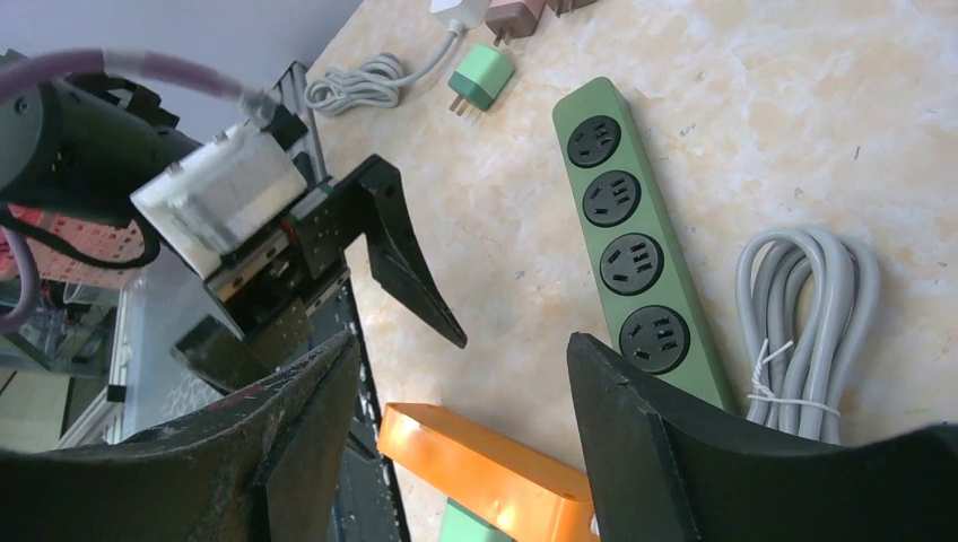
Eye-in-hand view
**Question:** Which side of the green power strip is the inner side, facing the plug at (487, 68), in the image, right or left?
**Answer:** Left

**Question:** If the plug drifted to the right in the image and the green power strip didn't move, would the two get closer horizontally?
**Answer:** Yes

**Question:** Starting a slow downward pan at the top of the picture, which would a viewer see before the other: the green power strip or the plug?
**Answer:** The plug

